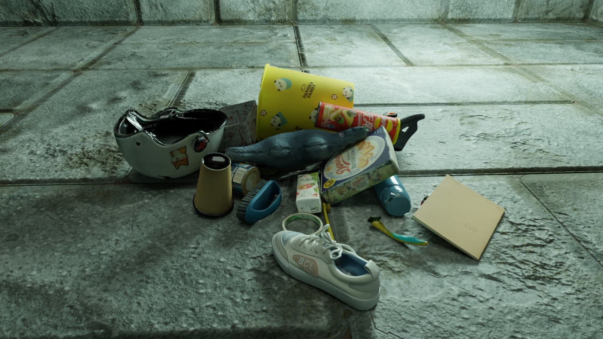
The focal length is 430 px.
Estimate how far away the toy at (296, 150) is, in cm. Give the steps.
Edge pixels: (228, 156), (369, 131)
True size across the line of sight ≈ 35.7 cm
Size in the image = √((369 − 228)² + (156 − 131)²) = 143 px
Distance from the camera = focal length × true size / size in the image = 430 × 35.7 / 143 = 107.3 cm
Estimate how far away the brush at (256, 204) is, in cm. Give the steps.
Edge pixels: (277, 182), (240, 220)
True size across the line of sight ≈ 11.8 cm
Size in the image = √((277 − 240)² + (220 − 182)²) = 53 px
Distance from the camera = focal length × true size / size in the image = 430 × 11.8 / 53 = 95.7 cm
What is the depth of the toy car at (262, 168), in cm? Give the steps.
Edge pixels: (226, 149), (272, 176)
True size across the line of sight ≈ 14.2 cm
Size in the image = √((272 − 226)² + (176 − 149)²) = 53 px
Distance from the camera = focal length × true size / size in the image = 430 × 14.2 / 53 = 115.2 cm
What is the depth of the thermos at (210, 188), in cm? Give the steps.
Edge pixels: (213, 152), (213, 216)
True size across the line of sight ≈ 14.0 cm
Size in the image = 216 − 152 = 64 px
Distance from the camera = focal length × true size / size in the image = 430 × 14.0 / 64 = 94.1 cm
